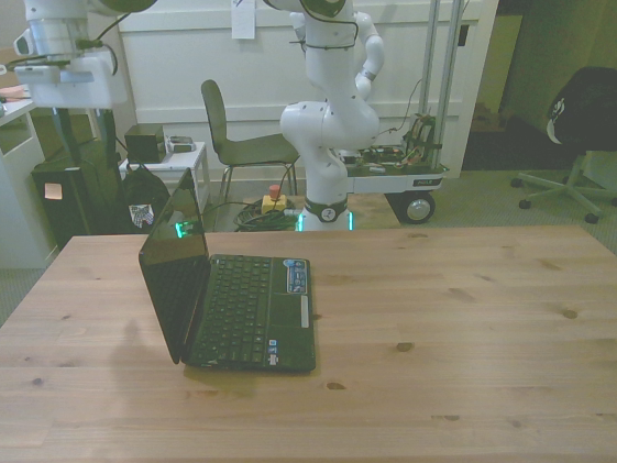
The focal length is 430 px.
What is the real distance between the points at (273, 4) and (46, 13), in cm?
48.2
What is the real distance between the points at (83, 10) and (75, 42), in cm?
5.3
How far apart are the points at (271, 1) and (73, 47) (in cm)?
45.6
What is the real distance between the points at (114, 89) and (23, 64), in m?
0.182
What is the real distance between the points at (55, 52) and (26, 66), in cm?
10.1
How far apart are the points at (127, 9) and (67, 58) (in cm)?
12.5
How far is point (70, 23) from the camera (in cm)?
63.4
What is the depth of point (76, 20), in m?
0.639
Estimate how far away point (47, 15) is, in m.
0.619
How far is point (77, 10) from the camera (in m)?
0.640
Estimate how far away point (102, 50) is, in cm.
63.7
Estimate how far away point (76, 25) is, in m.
0.641
